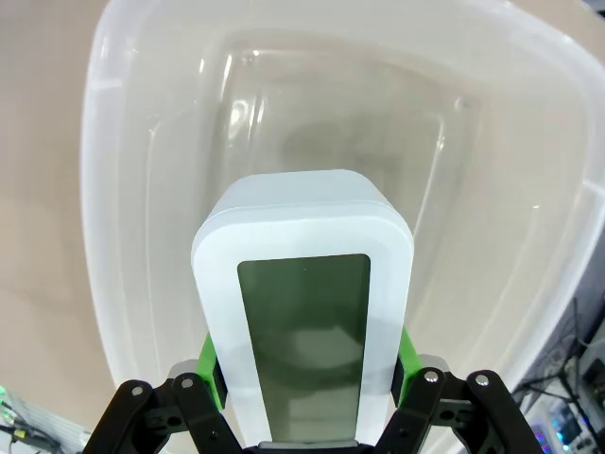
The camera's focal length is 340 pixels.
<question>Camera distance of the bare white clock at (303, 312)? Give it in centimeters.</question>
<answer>10.0 cm</answer>
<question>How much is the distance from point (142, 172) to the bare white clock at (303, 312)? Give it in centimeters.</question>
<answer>17.0 cm</answer>
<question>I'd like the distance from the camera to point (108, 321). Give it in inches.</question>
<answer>10.8 in</answer>
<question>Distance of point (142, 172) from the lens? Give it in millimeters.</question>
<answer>214 mm</answer>
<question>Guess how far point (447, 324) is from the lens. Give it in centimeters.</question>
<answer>24.9 cm</answer>
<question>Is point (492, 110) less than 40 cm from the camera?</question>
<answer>Yes</answer>
